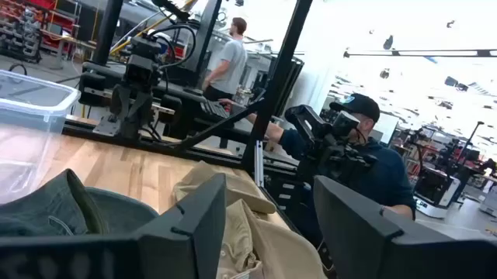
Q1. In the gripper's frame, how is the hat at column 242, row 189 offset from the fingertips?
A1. Left by 2.9cm, down by 22.7cm, forward by 37.9cm.

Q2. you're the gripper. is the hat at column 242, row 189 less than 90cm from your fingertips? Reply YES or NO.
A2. YES.

